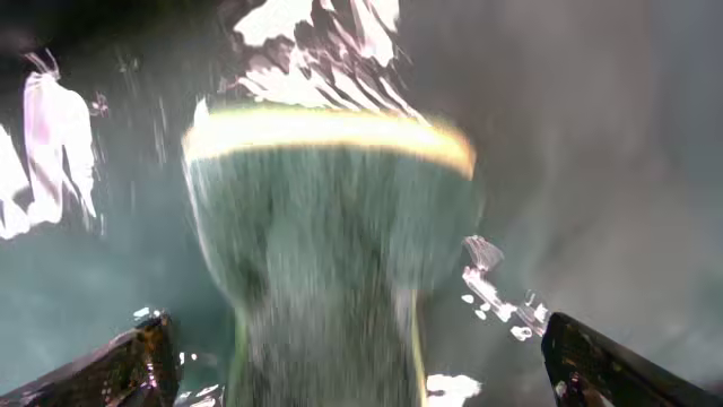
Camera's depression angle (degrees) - 73°
